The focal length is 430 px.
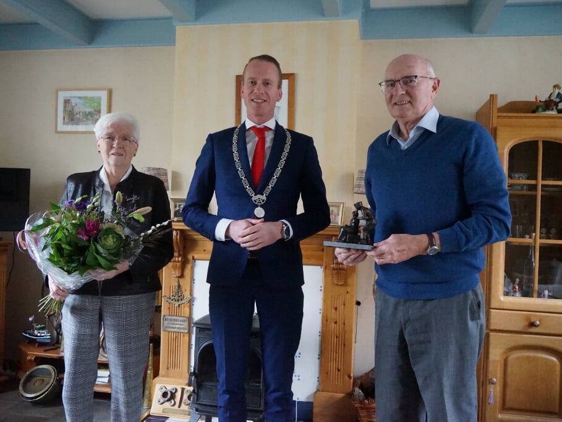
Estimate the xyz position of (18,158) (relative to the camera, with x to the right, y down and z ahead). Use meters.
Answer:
(-2.25, -0.45, 3.75)

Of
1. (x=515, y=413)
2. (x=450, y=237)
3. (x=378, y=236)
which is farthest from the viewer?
(x=515, y=413)

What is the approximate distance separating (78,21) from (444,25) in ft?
9.24

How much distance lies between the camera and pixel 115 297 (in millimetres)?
1605

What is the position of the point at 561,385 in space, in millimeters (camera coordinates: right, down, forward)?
(1763, 1099, 2706)

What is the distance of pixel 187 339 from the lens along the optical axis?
2917 millimetres

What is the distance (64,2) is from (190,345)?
8.85 feet

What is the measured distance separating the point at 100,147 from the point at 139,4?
2034 mm

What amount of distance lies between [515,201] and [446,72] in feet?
3.53

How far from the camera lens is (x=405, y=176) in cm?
135

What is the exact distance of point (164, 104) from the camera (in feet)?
11.6

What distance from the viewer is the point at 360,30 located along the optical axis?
10.0 feet

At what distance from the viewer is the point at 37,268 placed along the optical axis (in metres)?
3.70

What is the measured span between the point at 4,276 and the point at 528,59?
163 inches

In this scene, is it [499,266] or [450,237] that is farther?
[499,266]

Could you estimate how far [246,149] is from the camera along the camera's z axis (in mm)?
1546

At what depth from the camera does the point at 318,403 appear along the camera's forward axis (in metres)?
2.77

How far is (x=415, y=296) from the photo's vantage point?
4.27 feet

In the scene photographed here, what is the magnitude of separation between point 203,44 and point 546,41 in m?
2.47

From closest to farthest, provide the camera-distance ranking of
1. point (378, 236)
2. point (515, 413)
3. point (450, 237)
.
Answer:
point (450, 237) → point (378, 236) → point (515, 413)

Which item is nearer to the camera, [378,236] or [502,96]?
[378,236]

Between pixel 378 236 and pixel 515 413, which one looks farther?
pixel 515 413

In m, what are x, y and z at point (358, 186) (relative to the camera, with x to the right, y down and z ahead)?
(0.50, -0.16, 2.77)
